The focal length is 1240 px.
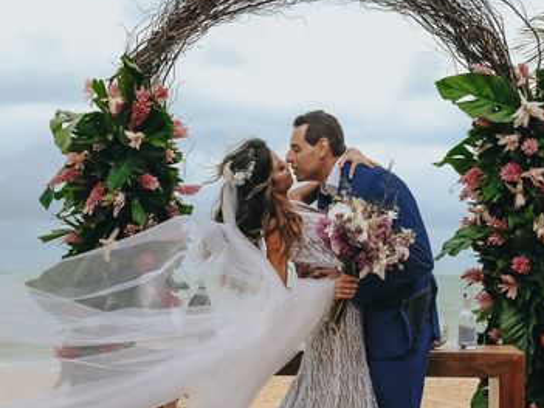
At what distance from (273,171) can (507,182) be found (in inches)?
85.3

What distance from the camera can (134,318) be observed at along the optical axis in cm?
522

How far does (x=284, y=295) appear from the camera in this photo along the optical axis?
5247 millimetres

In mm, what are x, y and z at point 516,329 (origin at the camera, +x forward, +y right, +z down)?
(6987, 1392, 713)

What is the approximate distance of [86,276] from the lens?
528 cm

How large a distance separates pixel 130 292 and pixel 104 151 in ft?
6.06

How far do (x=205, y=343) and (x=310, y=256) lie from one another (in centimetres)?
61

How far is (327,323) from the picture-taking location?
17.8 feet

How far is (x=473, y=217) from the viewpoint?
7173 millimetres

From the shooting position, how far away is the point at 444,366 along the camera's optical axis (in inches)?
234

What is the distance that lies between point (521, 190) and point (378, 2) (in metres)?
1.32

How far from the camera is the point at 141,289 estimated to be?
5285 mm

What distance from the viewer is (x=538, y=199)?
7.00 m

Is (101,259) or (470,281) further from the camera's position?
(470,281)

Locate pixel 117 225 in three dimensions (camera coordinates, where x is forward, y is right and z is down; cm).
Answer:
(697, -87, 12)

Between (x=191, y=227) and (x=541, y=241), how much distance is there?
2477mm

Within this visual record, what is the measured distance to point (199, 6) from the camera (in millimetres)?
7027

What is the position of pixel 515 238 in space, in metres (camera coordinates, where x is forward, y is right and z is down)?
(7.01, 1.38, 0.19)

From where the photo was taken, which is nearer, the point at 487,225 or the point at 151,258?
the point at 151,258

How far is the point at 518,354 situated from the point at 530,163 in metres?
1.38
